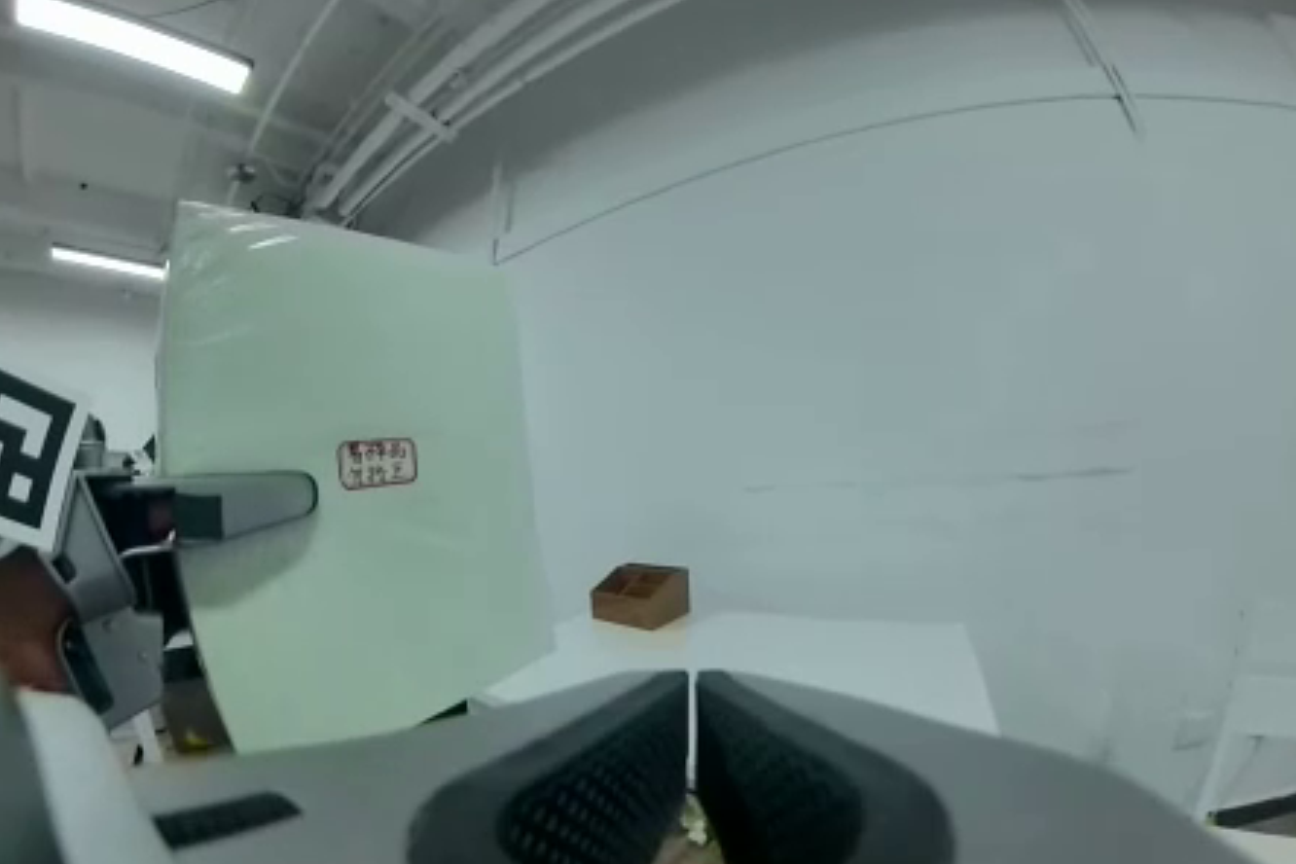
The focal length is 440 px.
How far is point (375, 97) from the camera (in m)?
1.834
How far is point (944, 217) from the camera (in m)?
1.048
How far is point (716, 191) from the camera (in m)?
1.399
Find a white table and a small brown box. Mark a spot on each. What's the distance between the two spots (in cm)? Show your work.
White table: pixel (792, 655), depth: about 80.3 cm
Small brown box: pixel (637, 596), depth: about 103.7 cm
Difference in the image plane: about 32.8 cm
Depth difference = 103.7 - 80.3 = 23.4 cm
Straight-line distance = sqrt(difference in the image plane^2 + depth difference^2) = sqrt(32.8^2 + 23.4^2) = 40.3 cm
